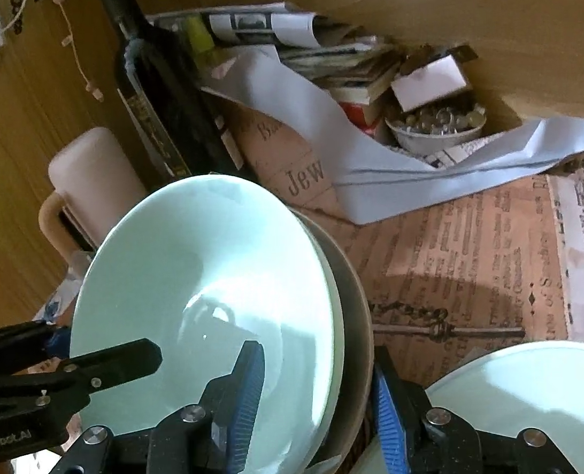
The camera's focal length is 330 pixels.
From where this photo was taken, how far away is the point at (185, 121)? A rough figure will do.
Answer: 27 cm
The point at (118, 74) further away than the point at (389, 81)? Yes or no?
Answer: no
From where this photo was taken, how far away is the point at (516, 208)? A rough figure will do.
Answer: 23 cm
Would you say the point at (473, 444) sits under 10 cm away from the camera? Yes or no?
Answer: yes
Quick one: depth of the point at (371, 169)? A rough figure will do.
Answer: 30 cm
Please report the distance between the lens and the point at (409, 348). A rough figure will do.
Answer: 17 cm
